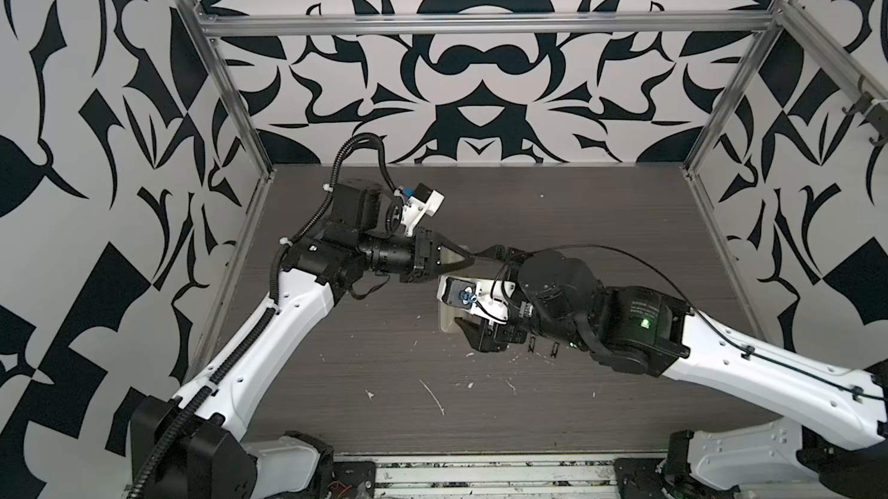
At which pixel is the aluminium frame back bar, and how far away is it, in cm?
(217, 25), 94.2 cm
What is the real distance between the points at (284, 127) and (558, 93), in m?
0.710
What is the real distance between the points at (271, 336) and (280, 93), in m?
0.796
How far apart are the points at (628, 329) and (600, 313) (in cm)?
3.4
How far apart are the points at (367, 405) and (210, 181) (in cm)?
61.3
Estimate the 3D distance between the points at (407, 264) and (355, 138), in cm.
18.8
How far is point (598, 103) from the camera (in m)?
1.135
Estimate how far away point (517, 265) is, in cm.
48.5
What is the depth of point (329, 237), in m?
0.602
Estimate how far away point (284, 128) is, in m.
1.187
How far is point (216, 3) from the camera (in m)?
0.934
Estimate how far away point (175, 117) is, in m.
0.909
